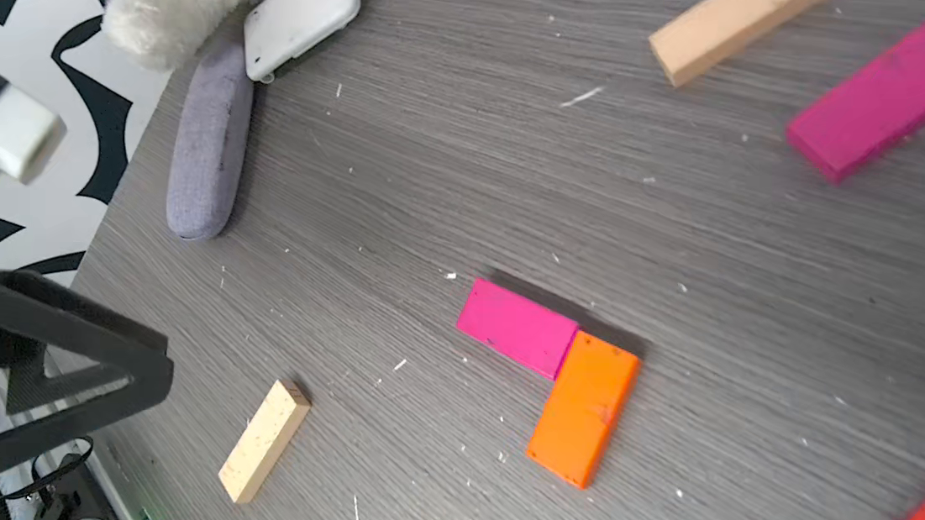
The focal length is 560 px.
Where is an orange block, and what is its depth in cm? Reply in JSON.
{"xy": [599, 369], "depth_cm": 25.4}
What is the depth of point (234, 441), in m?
0.396
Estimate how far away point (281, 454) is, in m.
0.367
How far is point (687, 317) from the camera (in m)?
0.253
